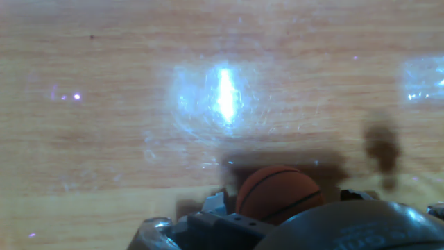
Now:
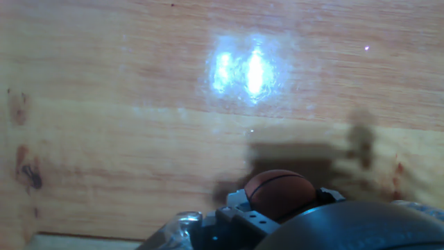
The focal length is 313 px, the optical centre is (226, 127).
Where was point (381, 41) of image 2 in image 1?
[404, 50]
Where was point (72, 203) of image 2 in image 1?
out of view
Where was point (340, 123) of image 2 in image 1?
[368, 177]
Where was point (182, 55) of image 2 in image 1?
[116, 109]
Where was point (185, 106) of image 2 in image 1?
[132, 185]
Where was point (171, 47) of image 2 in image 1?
[99, 99]
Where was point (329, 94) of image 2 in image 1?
[345, 135]
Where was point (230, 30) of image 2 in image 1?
[185, 63]
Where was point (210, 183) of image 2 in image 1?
out of view
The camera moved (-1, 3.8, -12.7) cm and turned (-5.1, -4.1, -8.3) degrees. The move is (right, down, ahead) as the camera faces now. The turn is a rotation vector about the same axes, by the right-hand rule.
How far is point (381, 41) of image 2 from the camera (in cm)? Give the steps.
Same point in image 1: (404, 50)
Lens distortion: small
With the camera's turn undone = (404, 50) rotated by (5.1, 4.1, 8.3) degrees = (452, 46)
Disparity in x = 452 − 381 = 71 px
Pixels from centre = 452 − 226 = 226 px
Depth = (focal length × move right − pixels from centre × move ahead) / disparity = (313 × (-1) − 226 × (-12.7)) / 71 = (-313 − (-2870.2)) / 71 = 2557.2 / 71 = 36.0 cm
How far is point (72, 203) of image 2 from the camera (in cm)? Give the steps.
Same point in image 1: out of view, so can't triangulate
Estimated depth ≈ 40.0 cm
